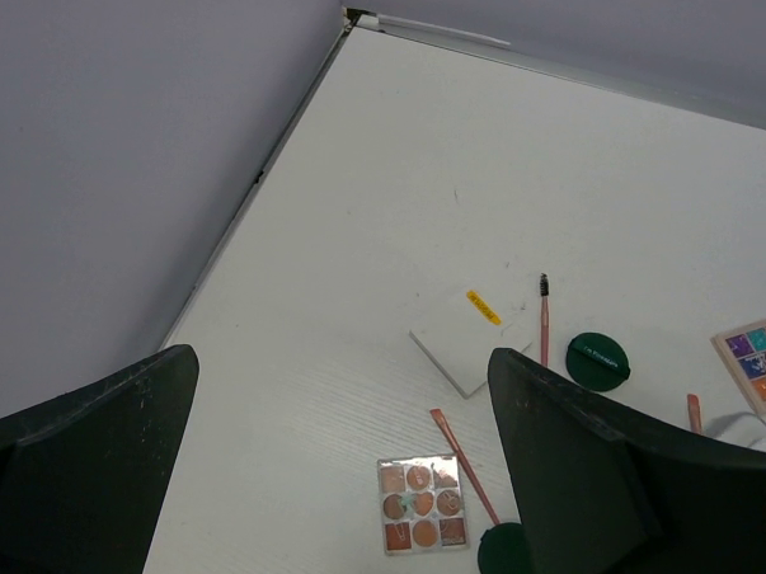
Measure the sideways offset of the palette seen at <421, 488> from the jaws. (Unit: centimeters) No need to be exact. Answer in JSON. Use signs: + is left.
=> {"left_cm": -5}
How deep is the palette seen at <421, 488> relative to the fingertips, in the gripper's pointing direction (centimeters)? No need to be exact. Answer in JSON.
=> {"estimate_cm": 5}
